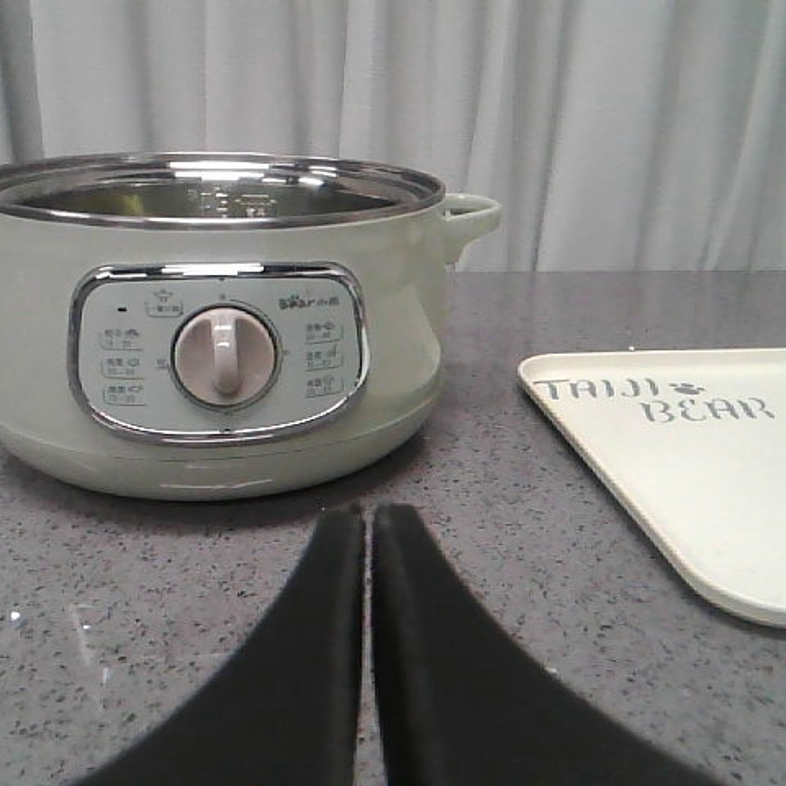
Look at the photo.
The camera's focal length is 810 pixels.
I need to center on the tray seen at (773, 467). Shift left or right? -> right
distance gripper fingertips→the pot seen at (218, 336) in cm? -> about 19.6 cm
tcp to the tray seen at (773, 467) along the approach axis, how far
Give it in cm. -> about 26.1 cm
